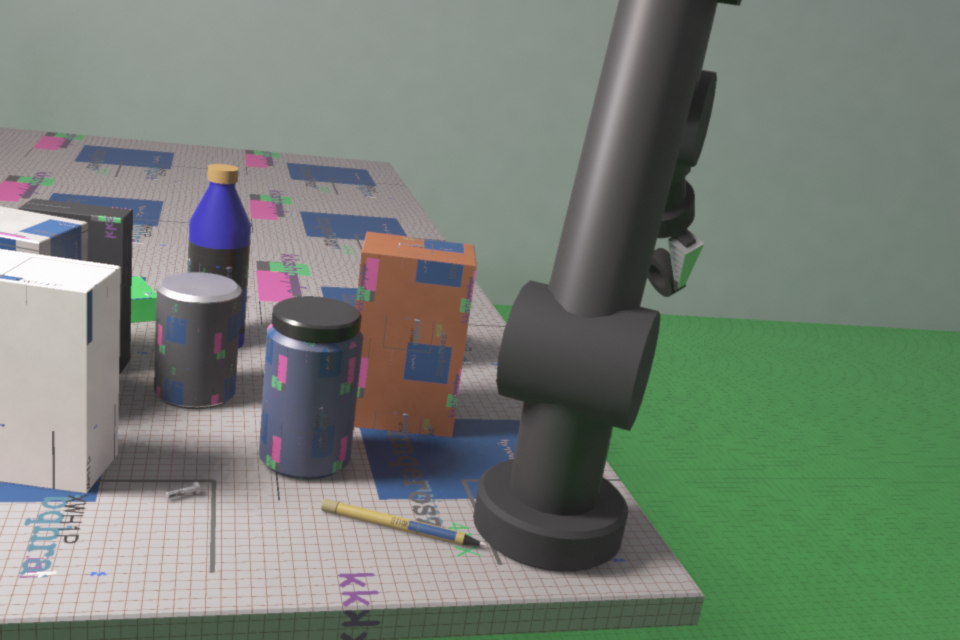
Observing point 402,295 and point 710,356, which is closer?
point 402,295

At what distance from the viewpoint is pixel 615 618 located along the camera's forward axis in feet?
2.312

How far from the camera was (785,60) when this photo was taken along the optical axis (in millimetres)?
3843

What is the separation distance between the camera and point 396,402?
0.884m

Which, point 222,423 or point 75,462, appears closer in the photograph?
point 75,462

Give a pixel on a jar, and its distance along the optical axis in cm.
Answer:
[310, 386], 75.6 cm

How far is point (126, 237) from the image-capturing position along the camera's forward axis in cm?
89.4

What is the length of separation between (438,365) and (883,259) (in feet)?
12.756

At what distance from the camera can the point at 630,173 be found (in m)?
0.679

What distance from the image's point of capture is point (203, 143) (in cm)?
346.8

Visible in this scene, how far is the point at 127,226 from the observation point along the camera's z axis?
0.893m

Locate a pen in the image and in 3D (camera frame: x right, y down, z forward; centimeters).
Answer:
(398, 523), at (-6.2, 15.6, 73.6)

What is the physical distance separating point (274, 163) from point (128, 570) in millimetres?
1357

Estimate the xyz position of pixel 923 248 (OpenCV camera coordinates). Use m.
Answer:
(1.988, -0.321, 4.312)

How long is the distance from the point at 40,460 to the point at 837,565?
7.051ft

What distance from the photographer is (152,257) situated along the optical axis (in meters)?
1.265

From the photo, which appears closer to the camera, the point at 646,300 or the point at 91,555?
the point at 91,555

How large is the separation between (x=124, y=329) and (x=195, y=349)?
0.111 meters

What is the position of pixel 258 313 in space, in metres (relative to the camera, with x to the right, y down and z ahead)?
(-0.260, -0.008, 1.129)
